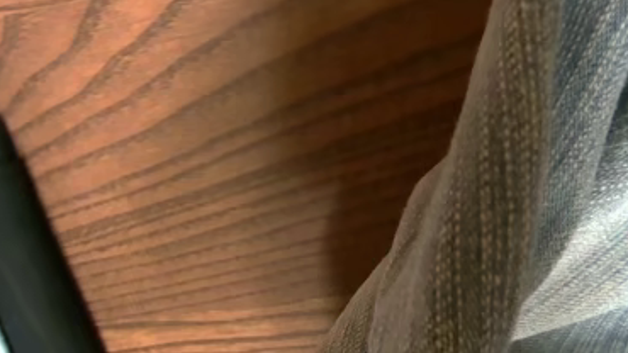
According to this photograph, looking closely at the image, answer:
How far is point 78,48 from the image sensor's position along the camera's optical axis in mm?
191

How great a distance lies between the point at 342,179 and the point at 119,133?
0.255ft

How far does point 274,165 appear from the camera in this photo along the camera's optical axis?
0.629 ft

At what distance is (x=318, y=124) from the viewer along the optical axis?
182mm

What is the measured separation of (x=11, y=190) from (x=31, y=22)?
0.060 meters

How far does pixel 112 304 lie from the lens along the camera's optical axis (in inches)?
9.18

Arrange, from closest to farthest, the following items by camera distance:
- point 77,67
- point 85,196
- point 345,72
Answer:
1. point 345,72
2. point 77,67
3. point 85,196

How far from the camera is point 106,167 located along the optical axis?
20.7cm

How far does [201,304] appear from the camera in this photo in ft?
0.733

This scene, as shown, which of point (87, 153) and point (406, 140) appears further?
point (87, 153)

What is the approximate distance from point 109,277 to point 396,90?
136mm

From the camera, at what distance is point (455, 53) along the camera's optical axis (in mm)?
163

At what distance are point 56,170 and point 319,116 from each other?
99 mm

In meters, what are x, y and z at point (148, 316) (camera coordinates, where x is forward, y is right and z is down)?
(0.232, -0.065, 0.056)

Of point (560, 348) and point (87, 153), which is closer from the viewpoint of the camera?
point (560, 348)

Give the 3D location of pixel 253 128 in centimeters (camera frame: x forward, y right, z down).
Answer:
(18.8, -1.9, -1.6)

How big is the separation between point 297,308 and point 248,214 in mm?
42

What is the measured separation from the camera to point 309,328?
0.217m

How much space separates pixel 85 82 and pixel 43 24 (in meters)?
0.021

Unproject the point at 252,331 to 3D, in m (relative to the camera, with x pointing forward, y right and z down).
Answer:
(0.224, -0.023, 0.062)

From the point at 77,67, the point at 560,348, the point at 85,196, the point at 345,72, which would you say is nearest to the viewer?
the point at 560,348

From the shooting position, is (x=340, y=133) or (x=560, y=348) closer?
(x=560, y=348)

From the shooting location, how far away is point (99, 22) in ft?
0.610
